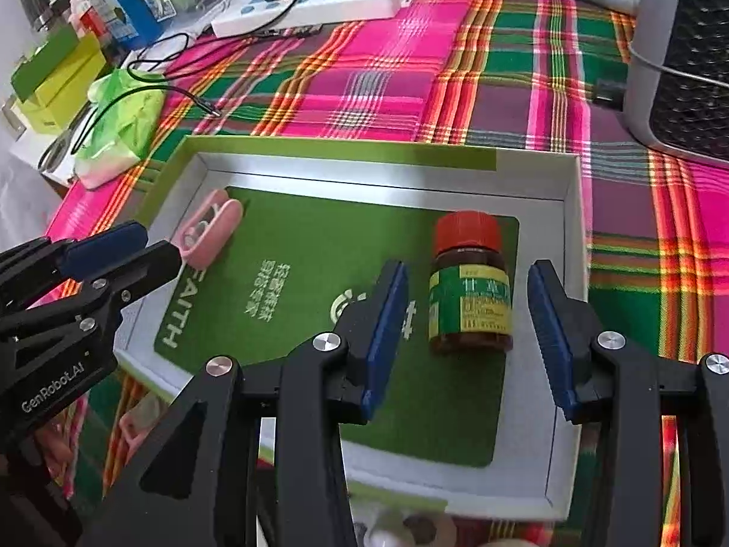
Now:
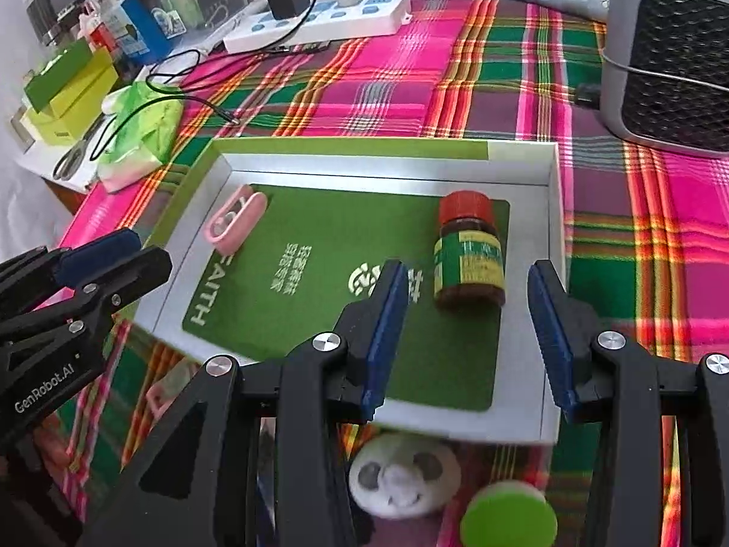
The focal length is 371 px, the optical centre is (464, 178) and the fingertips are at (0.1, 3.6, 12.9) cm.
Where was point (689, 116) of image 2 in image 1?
[725, 126]
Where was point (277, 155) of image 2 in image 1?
[256, 156]
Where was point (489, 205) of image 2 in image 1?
[496, 227]
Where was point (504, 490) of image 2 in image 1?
out of view
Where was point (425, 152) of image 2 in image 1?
[423, 157]
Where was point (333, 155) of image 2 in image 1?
[317, 158]
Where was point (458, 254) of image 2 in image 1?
[458, 294]
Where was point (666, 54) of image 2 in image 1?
[707, 55]
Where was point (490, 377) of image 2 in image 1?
[492, 433]
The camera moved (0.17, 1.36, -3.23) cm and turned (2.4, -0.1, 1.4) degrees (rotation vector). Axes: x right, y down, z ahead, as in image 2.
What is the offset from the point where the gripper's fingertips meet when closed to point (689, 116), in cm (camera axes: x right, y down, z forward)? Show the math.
In image 1: (725, 126)
Lens distortion: too large to triangulate
Estimated depth ~ 19.6 cm
Right of the camera ~ 13.8 cm
Down from the camera ~ -3.8 cm
Offset = (right, down, depth) - fingertips = (13.8, -3.8, 19.6) - (0.1, 3.6, 12.9) = (13.7, -7.4, 6.7) cm
Between the fingers? no
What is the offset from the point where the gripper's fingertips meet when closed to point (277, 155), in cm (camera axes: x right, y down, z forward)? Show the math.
In image 1: (256, 156)
Lens distortion: significant, but it mostly cancels in the depth
With the camera's turn undone = (256, 156) rotated by (-2.4, 0.1, -1.4) degrees = (257, 177)
Parallax in y = 177 - 155 = 22 px
Pixels from centre = 177 - 178 = -1 px
Depth = (focal length * move down - pixels from centre * move ahead) / parallax = (371 * 1.36 - (-1) * (-3.23)) / 22 = (504.56 - 3.23) / 22 = 501.33 / 22 = 22.8 cm
Right of the camera ~ -12.6 cm
Down from the camera ~ -1.5 cm
Offset = (right, down, depth) - fingertips = (-12.6, -1.5, 22.8) - (0.1, 3.6, 12.9) = (-12.7, -5.1, 9.9) cm
Between the fingers? no
